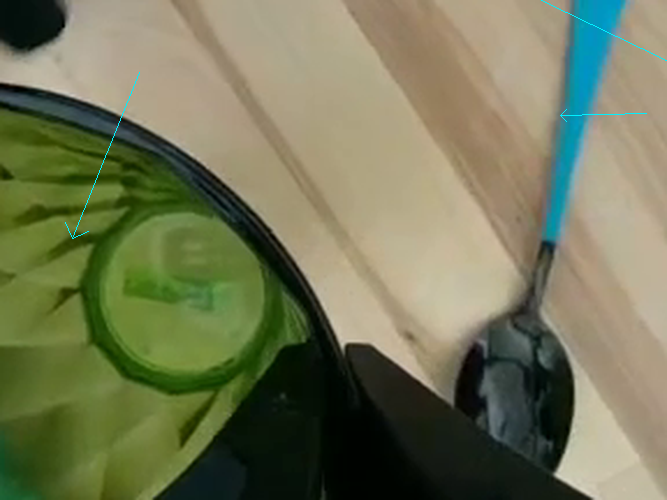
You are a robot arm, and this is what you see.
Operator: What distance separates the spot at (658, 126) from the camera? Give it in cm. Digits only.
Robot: 25.2
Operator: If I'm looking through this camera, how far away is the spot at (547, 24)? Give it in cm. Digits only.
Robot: 24.7
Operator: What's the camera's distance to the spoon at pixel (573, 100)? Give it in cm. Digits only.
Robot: 24.9
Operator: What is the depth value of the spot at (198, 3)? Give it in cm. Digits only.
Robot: 24.9
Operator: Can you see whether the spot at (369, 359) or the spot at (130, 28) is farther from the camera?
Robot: spot at (130, 28)
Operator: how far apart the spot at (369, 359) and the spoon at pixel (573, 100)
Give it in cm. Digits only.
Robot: 17.9
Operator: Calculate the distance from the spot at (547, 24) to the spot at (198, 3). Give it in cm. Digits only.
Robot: 11.5
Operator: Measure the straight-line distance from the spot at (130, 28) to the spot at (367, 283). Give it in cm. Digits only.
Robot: 12.0
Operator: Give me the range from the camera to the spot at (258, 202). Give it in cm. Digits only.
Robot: 26.1
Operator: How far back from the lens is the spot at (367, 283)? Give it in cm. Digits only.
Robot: 26.5
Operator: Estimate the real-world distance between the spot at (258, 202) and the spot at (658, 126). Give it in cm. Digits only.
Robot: 13.4
